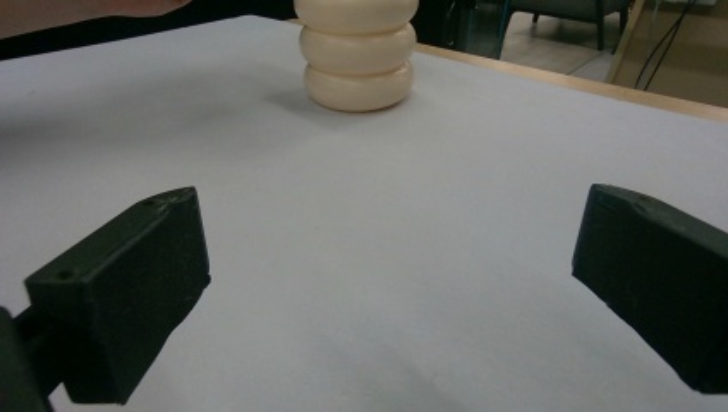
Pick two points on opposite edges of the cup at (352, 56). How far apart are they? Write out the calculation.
True size ≈ 9.2 cm
Opposite edges: (303, 56), (411, 56)
Apparent size = 411 − 303 = 108 px
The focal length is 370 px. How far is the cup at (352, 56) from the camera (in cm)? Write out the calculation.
Distance from the camera = focal length × true size / apparent size = 370 × 9.2 / 108 = 31.5 cm
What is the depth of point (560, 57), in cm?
262.3
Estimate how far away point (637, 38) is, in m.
1.214
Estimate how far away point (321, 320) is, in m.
0.164
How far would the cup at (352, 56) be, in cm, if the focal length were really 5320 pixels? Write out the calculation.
Distance from the camera = focal length × true size / apparent size = 5320 × 9.2 / 108 = 453.2 cm
